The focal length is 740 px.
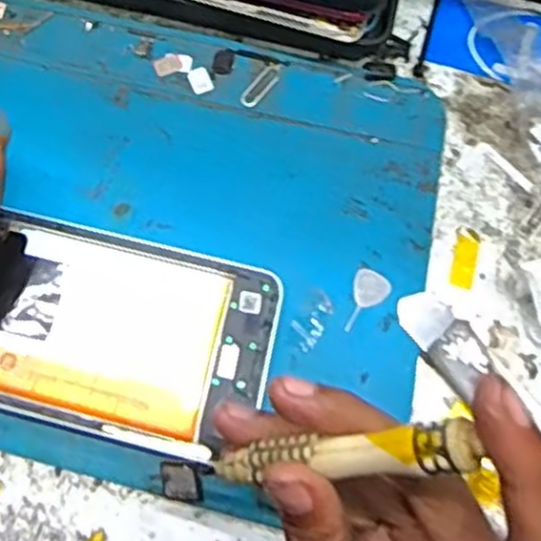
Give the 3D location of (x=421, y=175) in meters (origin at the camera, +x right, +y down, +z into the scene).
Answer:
(0.066, -0.043, 0.335)

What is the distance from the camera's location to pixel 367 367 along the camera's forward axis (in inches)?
12.11

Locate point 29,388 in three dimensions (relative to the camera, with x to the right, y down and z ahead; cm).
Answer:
(-9.3, 4.5, 28.2)

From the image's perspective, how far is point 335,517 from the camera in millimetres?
216

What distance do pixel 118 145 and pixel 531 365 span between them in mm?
195

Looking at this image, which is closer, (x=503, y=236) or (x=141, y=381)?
(x=141, y=381)

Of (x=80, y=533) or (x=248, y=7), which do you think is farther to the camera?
(x=248, y=7)

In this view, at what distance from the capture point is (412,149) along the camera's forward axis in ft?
1.10

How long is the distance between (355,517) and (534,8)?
0.831 ft

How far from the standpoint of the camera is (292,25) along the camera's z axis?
0.31m

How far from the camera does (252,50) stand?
1.120 ft

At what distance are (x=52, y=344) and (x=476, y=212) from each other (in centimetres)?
18.9

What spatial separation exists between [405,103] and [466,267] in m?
0.08

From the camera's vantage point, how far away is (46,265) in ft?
0.97

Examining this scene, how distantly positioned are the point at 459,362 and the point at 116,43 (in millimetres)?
205

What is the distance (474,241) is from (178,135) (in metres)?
0.14

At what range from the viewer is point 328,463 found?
21.6 centimetres

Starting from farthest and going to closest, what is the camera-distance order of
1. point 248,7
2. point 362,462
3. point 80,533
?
point 248,7 > point 80,533 > point 362,462

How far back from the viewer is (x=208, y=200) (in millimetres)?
321

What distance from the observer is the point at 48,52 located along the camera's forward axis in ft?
1.09

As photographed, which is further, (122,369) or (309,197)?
(309,197)

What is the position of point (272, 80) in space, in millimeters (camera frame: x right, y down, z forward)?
(1, -88, 338)

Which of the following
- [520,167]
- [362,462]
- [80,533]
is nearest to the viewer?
[362,462]
